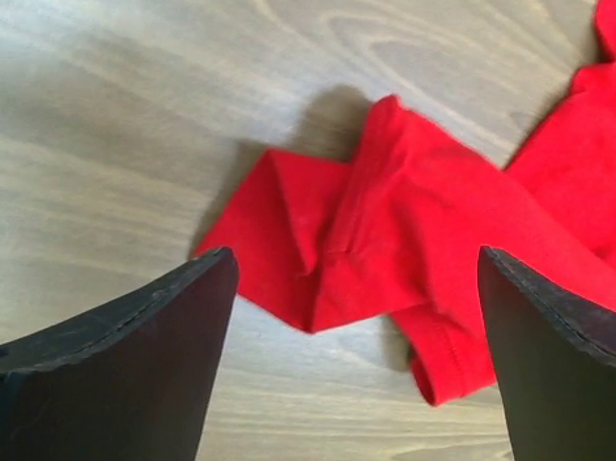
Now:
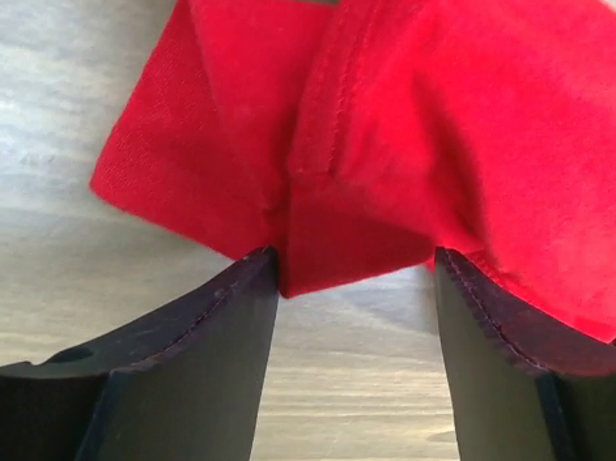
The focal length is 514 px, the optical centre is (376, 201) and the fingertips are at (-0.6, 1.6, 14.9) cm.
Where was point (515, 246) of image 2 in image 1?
[447, 295]
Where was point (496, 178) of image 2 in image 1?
[436, 255]
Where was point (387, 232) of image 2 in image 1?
[372, 288]
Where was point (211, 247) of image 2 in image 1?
[258, 301]
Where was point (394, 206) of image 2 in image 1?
[377, 272]
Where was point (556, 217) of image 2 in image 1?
[471, 279]
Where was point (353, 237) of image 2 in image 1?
[350, 292]
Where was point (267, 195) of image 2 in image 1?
[308, 266]
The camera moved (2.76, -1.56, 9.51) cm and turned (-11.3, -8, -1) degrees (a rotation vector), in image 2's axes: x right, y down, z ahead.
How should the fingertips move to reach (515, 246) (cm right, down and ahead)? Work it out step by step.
In image 1: (447, 295)
Lens distortion: small
Corrected for the turn = (447, 295) rotated by (11.3, 8, 1) degrees = (520, 196)
Shift in y = 196 - 246 = -50 px
Pixels from centre = 196 - 201 = -5 px
Depth = (focal length * move down - pixels from centre * move ahead) / shift = (514 * (-1.56) - (-5) * 9.51) / (-50) = (-801.84 - (-47.55)) / (-50) = -754.29 / (-50) = 15.1 cm
Right of the camera = (x - centre x) * depth / focal length = (515 - 376) * 15.1 / 514 = 4.1 cm
Down from the camera = (y - centre y) * depth / focal length = (246 - 201) * 15.1 / 514 = 1.3 cm
Offset = (right, down, depth) - fingertips = (4.1, 1.3, 15.1) - (-0.6, 1.6, 14.9) = (4.7, -0.3, 0.2) cm
Would closing now pinch that exact spot? maybe
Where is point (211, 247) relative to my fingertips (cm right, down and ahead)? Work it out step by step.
In image 1: (258, 301)
Lens distortion: small
Corrected for the turn = (258, 301) rotated by (11.3, 8, 1) degrees = (333, 196)
Shift in x = 333 - 211 = 122 px
Pixels from centre = 333 - 376 = -43 px
Depth = (focal length * move right - pixels from centre * move ahead) / shift = (514 * 2.76 - (-43) * 9.51) / 122 = (1418.64 - (-408.93)) / 122 = 1827.57 / 122 = 15.0 cm
Right of the camera = (x - centre x) * depth / focal length = (211 - 376) * 15.0 / 514 = -4.8 cm
Down from the camera = (y - centre y) * depth / focal length = (247 - 201) * 15.0 / 514 = 1.3 cm
Offset = (right, down, depth) - fingertips = (-4.8, 1.3, 15.0) - (-0.6, 1.6, 14.9) = (-4.2, -0.3, 0.1) cm
Would closing now pinch that exact spot? maybe
